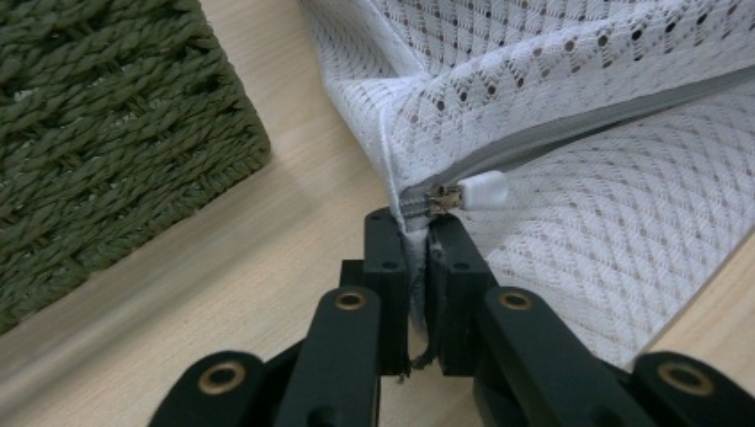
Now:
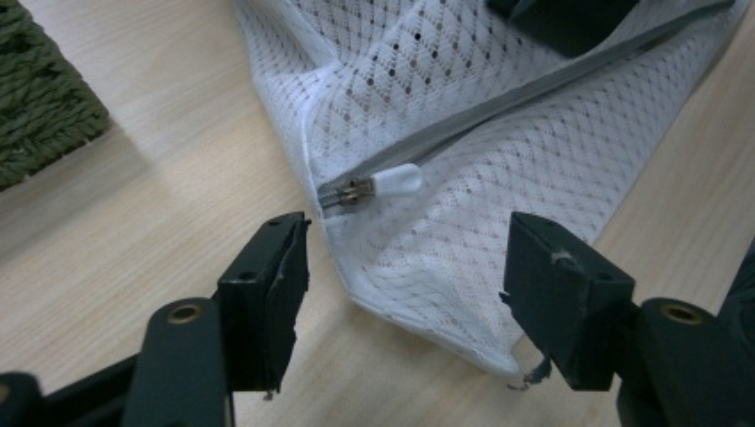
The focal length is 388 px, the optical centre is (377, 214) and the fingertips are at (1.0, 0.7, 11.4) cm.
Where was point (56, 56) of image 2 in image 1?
[240, 94]
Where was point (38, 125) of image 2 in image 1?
[214, 161]
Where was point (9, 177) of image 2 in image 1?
[183, 211]
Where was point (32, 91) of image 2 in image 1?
[214, 129]
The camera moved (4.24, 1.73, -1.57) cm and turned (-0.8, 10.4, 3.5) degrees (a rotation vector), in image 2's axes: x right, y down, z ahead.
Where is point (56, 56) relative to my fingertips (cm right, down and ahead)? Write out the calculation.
Match in image 1: (240, 94)
Lens distortion: small
Without the rotation = (240, 94) rotated by (0.8, -10.4, -3.5) degrees = (145, 89)
Parallax in x = 145 - 56 = 89 px
Pixels from centre = 145 - 377 = -232 px
Depth = (focal length · move right - pixels from centre · move ahead) / parallax = (388 · 4.24 - (-232) · (-1.57)) / 89 = (1645.12 - 364.24) / 89 = 1280.88 / 89 = 14.4 cm
Right of the camera ≈ -12.1 cm
Down from the camera ≈ -6.0 cm
From the fingertips = (right, down, depth) - fingertips = (-12.1, -6.0, 14.4) - (1.0, 0.7, 11.4) = (-13.1, -6.7, 3.0) cm
Between the fingers? no
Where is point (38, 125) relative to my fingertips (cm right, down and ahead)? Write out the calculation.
Match in image 1: (214, 161)
Lens distortion: small
Without the rotation = (214, 161) rotated by (0.8, -10.4, -3.5) degrees = (119, 163)
Parallax in x = 119 - 38 = 81 px
Pixels from centre = 119 - 377 = -258 px
Depth = (focal length · move right - pixels from centre · move ahead) / parallax = (388 · 4.24 - (-258) · (-1.57)) / 81 = (1645.12 - 405.06) / 81 = 1240.06 / 81 = 15.3 cm
Right of the camera = (x - centre x) · depth / focal length = (38 - 377) · 15.3 / 388 = -13.4 cm
Down from the camera = (y - centre y) · depth / focal length = (125 - 214) · 15.3 / 388 = -3.5 cm
From the fingertips = (right, down, depth) - fingertips = (-13.4, -3.5, 15.3) - (1.0, 0.7, 11.4) = (-14.4, -4.2, 3.9) cm
Between the fingers? no
